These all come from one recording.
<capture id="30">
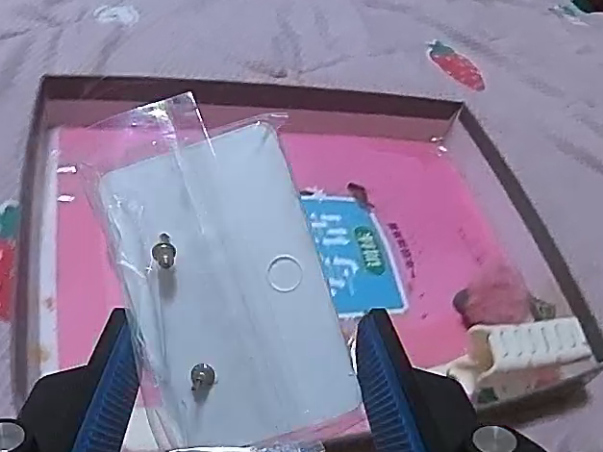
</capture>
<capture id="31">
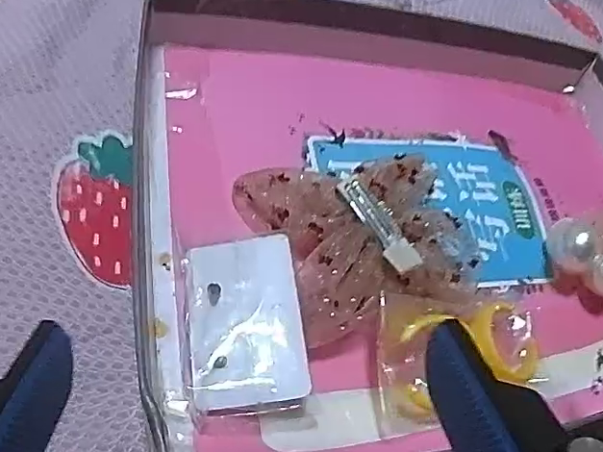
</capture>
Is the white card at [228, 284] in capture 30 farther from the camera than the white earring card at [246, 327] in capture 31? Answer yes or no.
no
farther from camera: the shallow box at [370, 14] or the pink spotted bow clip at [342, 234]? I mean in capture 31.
the shallow box
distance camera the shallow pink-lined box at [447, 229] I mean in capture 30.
0.375 m
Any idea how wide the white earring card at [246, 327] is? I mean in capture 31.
0.041 m
